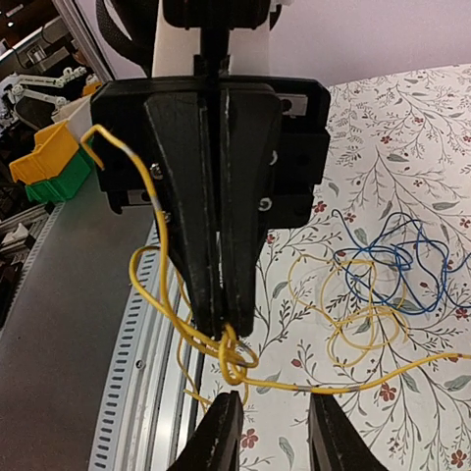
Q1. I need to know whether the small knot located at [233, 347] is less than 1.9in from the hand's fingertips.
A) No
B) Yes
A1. B) Yes

